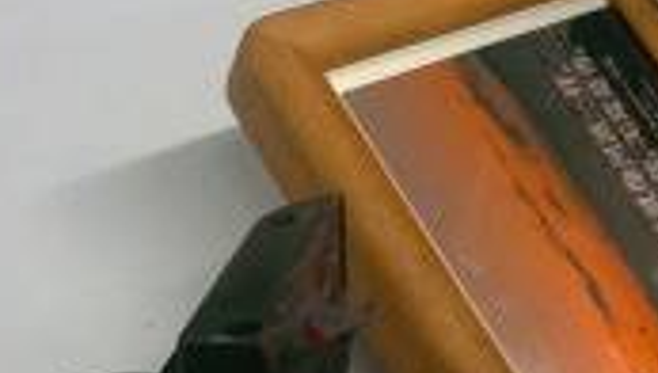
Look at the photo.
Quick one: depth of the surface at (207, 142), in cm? 23.1 centimeters
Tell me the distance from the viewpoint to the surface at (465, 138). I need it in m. 0.179 meters
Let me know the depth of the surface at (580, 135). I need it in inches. 7.5 inches
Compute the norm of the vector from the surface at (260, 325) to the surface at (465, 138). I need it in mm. 110 millimeters
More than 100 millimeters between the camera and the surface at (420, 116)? yes
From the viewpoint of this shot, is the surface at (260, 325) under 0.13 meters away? yes
